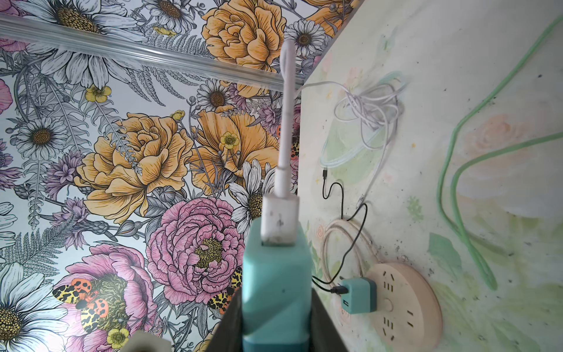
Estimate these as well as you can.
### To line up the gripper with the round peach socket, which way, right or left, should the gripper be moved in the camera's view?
Right.

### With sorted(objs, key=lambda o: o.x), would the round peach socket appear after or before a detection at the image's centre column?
After.

